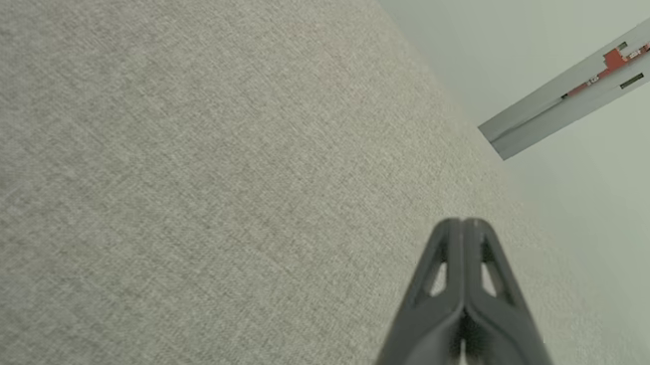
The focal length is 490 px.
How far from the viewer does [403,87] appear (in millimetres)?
358

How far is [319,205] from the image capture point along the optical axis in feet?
0.775

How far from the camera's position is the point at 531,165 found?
2.483 feet

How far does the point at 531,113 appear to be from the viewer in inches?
28.12

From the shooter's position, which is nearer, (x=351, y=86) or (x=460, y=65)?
(x=351, y=86)

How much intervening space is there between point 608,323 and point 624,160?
1.228 feet

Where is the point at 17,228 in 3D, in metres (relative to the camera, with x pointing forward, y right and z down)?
(0.161, -0.086, 0.013)

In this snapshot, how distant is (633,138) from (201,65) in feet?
2.220

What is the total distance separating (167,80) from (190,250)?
7.4 centimetres

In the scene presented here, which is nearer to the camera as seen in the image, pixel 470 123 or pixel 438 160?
pixel 438 160

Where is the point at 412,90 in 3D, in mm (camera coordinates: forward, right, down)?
(367, 66, -71)

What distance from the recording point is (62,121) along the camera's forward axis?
0.184 meters

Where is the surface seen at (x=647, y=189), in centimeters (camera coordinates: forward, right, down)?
(69.6, 51.7, 0.8)

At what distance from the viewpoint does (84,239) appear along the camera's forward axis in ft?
0.557

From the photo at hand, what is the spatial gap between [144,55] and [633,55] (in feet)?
2.122

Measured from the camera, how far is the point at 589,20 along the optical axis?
0.611 m

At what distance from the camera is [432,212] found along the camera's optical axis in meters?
0.295

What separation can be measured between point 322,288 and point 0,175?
0.373ft

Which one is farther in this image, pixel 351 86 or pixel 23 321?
pixel 351 86

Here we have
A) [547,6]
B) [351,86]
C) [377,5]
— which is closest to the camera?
[351,86]

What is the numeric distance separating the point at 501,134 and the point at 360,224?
0.577m

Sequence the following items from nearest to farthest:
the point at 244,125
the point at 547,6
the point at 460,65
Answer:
1. the point at 244,125
2. the point at 547,6
3. the point at 460,65

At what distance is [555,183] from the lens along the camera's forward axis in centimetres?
75.6
